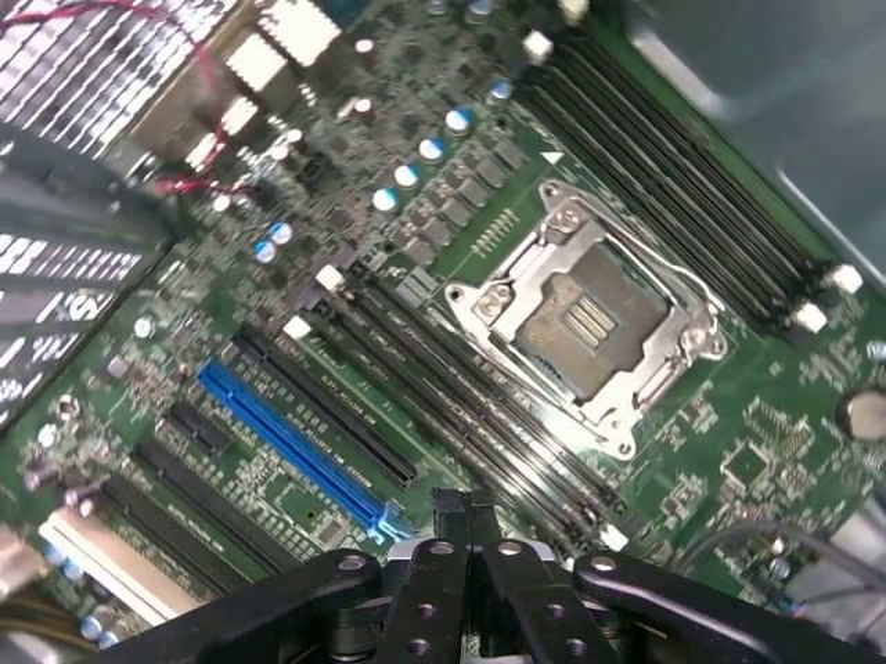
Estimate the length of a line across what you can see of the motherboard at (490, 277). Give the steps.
Actual span ~ 29.8 cm
Edge pixels: (89, 335), (811, 231)
Span in the image = sqrt((811 - 89)**2 + (335 - 231)**2) = 729 px
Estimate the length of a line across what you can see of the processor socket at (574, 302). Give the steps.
Actual span ~ 8.4 cm
Edge pixels: (512, 252), (672, 382)
Span in the image = sqrt((672 - 512)**2 + (382 - 252)**2) = 206 px
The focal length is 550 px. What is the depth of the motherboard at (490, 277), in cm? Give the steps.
Distance = focal length * actual span / span in the image = 550 * 29.8 / 729 = 22.5 cm
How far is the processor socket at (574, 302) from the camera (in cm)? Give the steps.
Distance = focal length * actual span / span in the image = 550 * 8.4 / 206 = 22.4 cm
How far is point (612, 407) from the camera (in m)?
0.221
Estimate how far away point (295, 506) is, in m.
0.224
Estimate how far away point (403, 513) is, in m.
0.226
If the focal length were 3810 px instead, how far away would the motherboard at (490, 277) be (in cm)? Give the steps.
Distance = focal length * actual span / span in the image = 3810 * 29.8 / 729 = 155.7 cm
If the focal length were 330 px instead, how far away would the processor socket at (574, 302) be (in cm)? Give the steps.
Distance = focal length * actual span / span in the image = 330 * 8.4 / 206 = 13.5 cm
